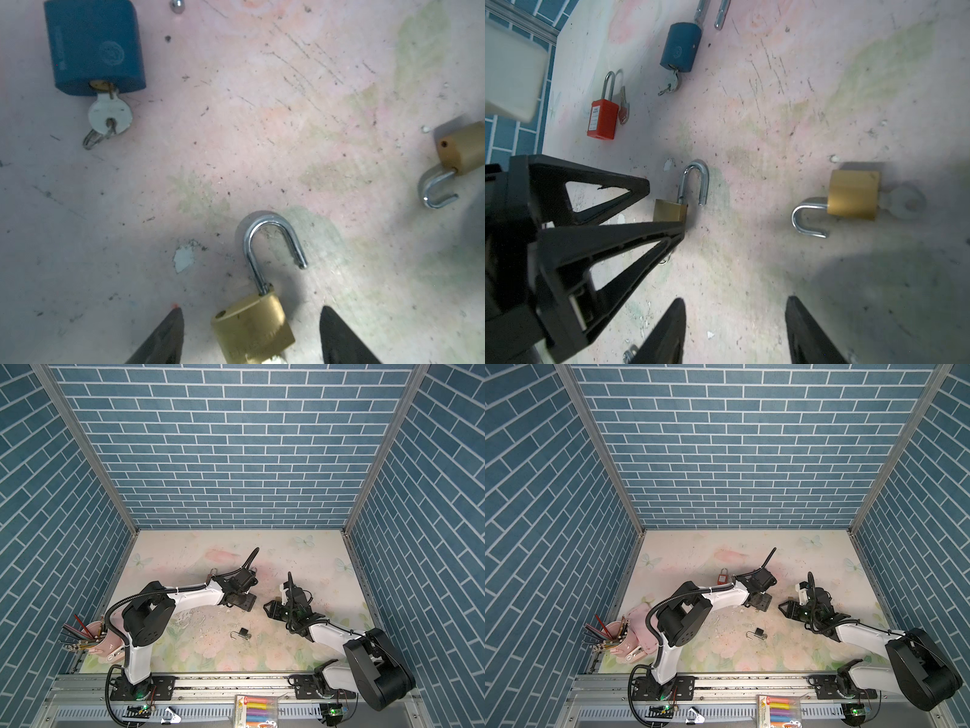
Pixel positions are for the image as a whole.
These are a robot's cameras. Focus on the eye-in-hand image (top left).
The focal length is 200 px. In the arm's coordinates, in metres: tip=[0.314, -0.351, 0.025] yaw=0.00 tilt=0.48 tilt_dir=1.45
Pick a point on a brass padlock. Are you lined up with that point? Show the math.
Brass padlock: pixel (252, 328)
Spot straight below the gripper: (247, 313)
Gap right in the picture ≈ 0.002 m
Gap up in the picture ≈ -0.006 m
Picture right, in the arm's axes = (cos(yaw), sin(yaw)) = (cos(0.00), sin(0.00)) = (1.000, 0.000)
Picture up, in the arm's axes = (-sin(yaw), cos(yaw)) = (0.000, 1.000)
Move = gap right × picture right + gap up × picture up = 0.002 × (1.000, 0.000) + (-0.006) × (0.000, 1.000) = (0.002, -0.006) m
New position = tip + move = (0.314, -0.351) + (0.002, -0.006) = (0.316, -0.357) m
Length of the move = √(0.002² + (-0.006)²) = 0.006 m
Lined up (within 0.02 m)? 0.006 < 0.02, so yes
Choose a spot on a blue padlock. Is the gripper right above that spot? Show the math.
Blue padlock: pixel (94, 47)
Spot straight below the gripper: (247, 313)
Gap right in the picture ≈ -0.067 m
Gap up in the picture ≈ 0.114 m
Picture right, in the arm's axes = (cos(yaw), sin(yaw)) = (cos(0.00), sin(0.00)) = (1.000, 0.000)
Picture up, in the arm's axes = (-sin(yaw), cos(yaw)) = (0.000, 1.000)
Move = gap right × picture right + gap up × picture up = -0.067 × (1.000, 0.000) + 0.114 × (0.000, 1.000) = (-0.067, 0.114) m
New position = tip + move = (0.314, -0.351) + (-0.067, 0.114) = (0.247, -0.237) m
Length of the move = √((-0.067)² + 0.114²) = 0.132 m
Lined up (within 0.02 m)? 0.132 ≥ 0.02, so no
